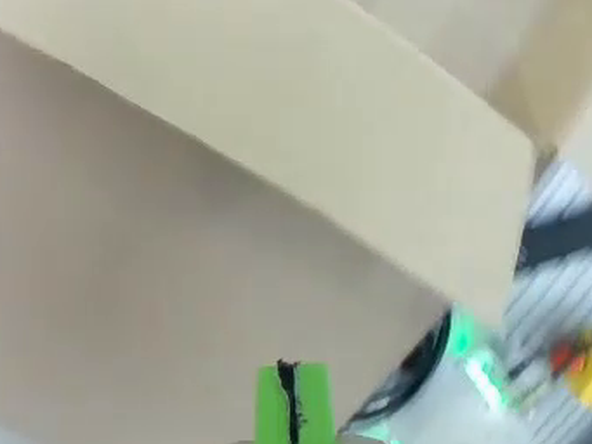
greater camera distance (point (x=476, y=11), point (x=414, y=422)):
Point (x=414, y=422)
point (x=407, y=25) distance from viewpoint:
0.452 metres
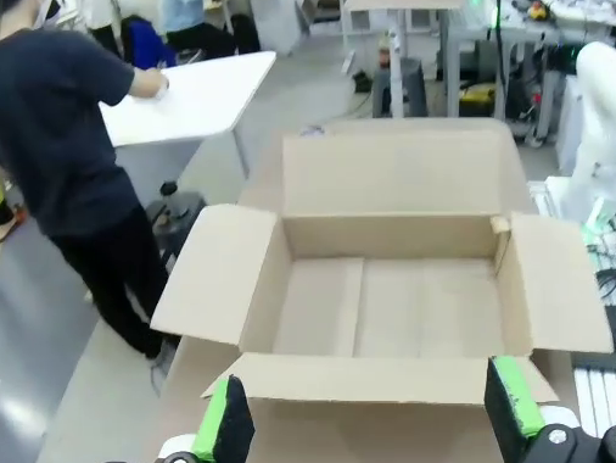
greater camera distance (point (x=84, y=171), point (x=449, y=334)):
Point (x=84, y=171)
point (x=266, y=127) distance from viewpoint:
3.039 metres
